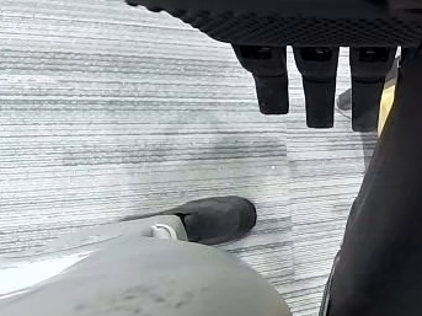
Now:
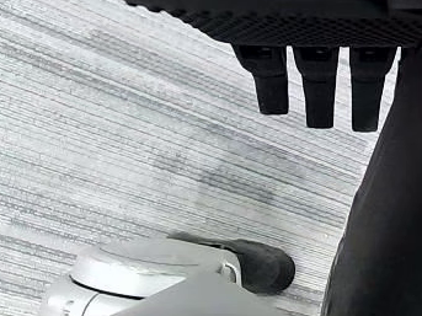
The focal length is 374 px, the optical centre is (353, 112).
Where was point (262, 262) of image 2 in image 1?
[217, 212]
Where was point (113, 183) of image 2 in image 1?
[31, 197]
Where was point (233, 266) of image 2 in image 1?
[169, 221]
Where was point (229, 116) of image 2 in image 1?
[122, 88]
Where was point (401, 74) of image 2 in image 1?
on the gripper
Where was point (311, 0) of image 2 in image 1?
on the gripper
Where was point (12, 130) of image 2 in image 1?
out of view
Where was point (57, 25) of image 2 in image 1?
out of view
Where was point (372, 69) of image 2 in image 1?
on the gripper
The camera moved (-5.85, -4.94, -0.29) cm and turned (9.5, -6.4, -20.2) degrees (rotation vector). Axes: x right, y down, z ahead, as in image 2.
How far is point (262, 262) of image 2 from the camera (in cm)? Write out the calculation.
In image 1: (217, 212)
Lens distortion: small
With the camera's turn undone = (217, 212) rotated by (-9.5, 6.4, 20.2) degrees = (220, 228)
Parallax in x = 220 - 262 = -42 px
Pixels from centre = 220 - 353 = -133 px
Depth = (focal length × move right - pixels from centre × move ahead) / parallax = (374 × (-5.85) - (-133) × (-0.29)) / (-42) = (-2187.9 - 38.57) / (-42) = -2226.47 / (-42) = 53.0 cm
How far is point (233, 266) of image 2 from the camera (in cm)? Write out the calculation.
In image 1: (169, 221)
Lens distortion: small
With the camera's turn undone = (169, 221) rotated by (-9.5, 6.4, 20.2) degrees = (174, 218)
Parallax in x = 174 - 233 = -59 px
Pixels from centre = 174 - 353 = -179 px
Depth = (focal length × move right - pixels from centre × move ahead) / parallax = (374 × (-5.85) - (-179) × (-0.29)) / (-59) = (-2187.9 - 51.91) / (-59) = -2239.81 / (-59) = 38.0 cm
